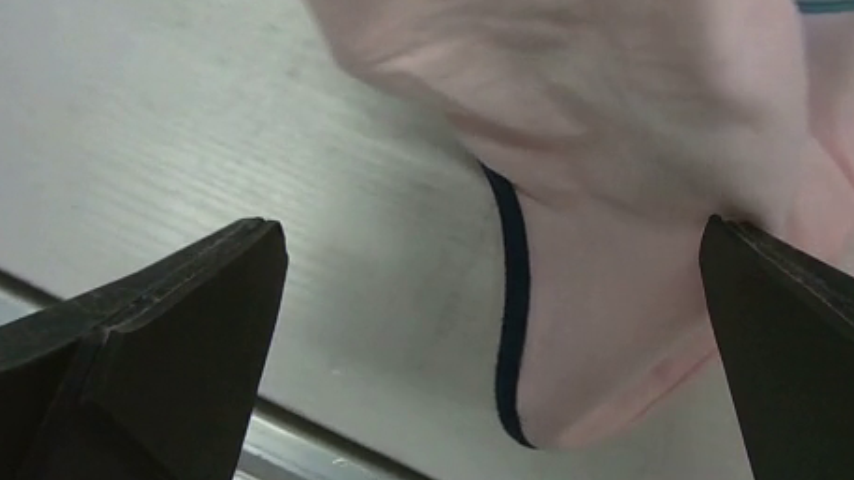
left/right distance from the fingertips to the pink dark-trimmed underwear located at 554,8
Measured left/right from the fingertips, the pink dark-trimmed underwear located at 554,8 sits 0.5 in right.
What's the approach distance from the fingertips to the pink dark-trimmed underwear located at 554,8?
In the gripper's forward direction, the gap from the tips to the pink dark-trimmed underwear located at 554,8 measures 0.6 in.
